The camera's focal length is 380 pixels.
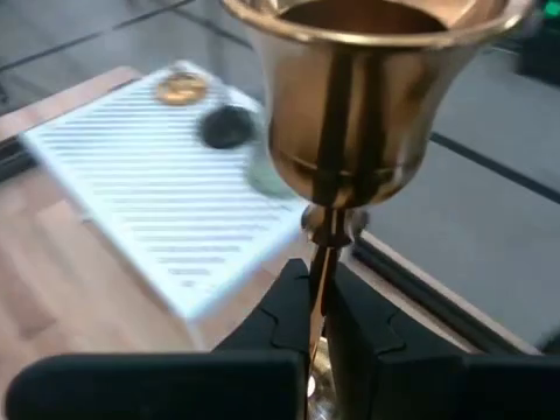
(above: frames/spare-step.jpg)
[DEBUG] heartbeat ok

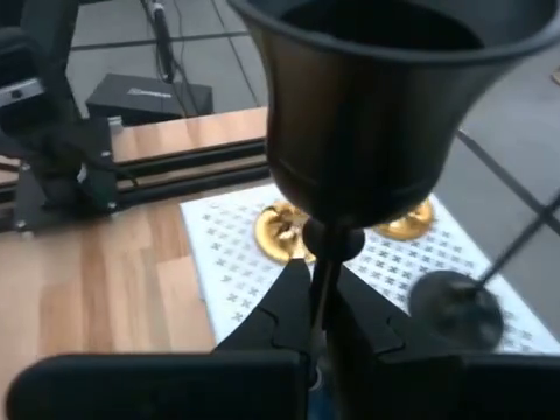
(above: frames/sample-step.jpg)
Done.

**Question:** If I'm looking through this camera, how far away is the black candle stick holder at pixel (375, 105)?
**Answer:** 0.052 metres

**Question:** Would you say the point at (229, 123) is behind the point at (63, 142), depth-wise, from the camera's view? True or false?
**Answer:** True

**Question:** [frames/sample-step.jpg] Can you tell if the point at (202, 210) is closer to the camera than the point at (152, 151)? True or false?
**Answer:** True

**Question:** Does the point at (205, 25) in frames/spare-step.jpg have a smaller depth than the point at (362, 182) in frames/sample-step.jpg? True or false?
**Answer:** False

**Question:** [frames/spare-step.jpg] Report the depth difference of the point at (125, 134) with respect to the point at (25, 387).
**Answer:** 0.393 metres

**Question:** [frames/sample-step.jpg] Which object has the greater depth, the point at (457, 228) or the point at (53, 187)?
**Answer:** The point at (53, 187)

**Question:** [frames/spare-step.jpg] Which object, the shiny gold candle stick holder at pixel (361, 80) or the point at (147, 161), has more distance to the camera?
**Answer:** The point at (147, 161)

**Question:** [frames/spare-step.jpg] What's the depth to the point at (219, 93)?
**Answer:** 0.479 metres

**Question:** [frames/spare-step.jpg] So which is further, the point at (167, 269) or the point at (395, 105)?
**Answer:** The point at (167, 269)

